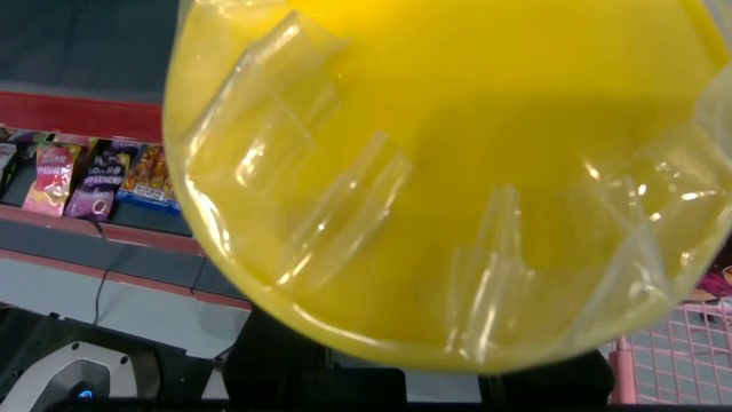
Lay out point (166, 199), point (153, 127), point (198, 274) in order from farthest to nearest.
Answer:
point (198, 274) > point (166, 199) > point (153, 127)

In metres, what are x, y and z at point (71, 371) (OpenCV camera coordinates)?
(-0.295, 0.166, 0.378)

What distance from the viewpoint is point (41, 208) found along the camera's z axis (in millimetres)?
831

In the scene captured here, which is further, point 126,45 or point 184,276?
point 184,276

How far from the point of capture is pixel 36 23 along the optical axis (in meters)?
0.417

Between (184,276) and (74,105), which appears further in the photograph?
(184,276)

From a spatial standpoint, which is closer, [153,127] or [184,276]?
[153,127]

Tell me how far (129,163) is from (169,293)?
539 mm

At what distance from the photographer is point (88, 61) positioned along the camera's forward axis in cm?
36.8

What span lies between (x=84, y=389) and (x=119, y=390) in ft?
0.155

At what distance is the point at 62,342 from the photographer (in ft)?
1.308

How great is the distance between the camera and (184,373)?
1.247 ft

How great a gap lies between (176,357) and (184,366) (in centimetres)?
1.5

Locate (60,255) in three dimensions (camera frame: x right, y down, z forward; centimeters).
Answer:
(-101.4, 16.5, 124.7)

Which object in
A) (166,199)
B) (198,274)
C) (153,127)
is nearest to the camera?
(153,127)

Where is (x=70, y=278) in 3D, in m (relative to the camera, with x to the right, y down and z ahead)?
(-0.980, 0.241, 1.247)

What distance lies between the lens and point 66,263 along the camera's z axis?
1.234 metres

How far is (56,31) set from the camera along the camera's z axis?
40.3cm

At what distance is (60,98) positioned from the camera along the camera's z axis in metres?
0.347

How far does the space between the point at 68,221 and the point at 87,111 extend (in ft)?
2.054

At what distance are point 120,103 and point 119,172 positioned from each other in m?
0.591

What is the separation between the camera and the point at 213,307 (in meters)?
1.171

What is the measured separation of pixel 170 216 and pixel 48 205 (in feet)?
1.008
